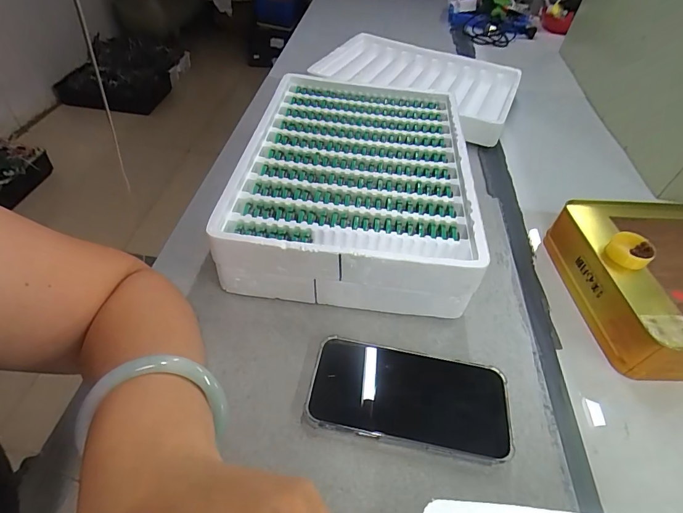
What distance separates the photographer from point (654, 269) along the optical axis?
389mm

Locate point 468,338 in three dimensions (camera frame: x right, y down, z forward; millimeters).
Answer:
(125, 81, 377)

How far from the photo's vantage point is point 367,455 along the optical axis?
293 millimetres

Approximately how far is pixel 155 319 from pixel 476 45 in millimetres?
1054

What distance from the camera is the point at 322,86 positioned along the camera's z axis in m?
0.551

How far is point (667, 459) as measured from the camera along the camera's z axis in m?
0.311

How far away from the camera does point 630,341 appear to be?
347 millimetres

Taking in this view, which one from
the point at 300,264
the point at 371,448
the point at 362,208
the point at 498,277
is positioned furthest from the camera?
the point at 498,277

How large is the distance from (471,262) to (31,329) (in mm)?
304

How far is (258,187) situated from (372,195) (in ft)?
0.387

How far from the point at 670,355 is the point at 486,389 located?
0.531ft

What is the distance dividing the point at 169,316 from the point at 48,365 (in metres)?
0.084

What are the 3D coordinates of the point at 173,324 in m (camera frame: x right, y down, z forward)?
(-0.109, 0.044, 0.248)

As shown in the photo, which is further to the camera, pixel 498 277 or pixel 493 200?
pixel 493 200

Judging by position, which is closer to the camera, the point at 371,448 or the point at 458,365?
the point at 371,448

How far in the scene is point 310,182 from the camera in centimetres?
40.7

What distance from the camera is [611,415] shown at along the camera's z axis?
334 mm

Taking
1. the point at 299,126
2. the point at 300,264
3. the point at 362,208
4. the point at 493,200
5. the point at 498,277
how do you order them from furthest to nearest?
the point at 493,200 → the point at 299,126 → the point at 498,277 → the point at 362,208 → the point at 300,264

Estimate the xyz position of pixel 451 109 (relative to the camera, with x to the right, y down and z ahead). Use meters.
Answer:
(0.150, -0.200, 0.521)

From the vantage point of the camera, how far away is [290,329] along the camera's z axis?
366mm

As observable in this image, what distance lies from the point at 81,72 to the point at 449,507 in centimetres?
252.9

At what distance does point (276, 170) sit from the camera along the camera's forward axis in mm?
415

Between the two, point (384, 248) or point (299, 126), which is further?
point (299, 126)
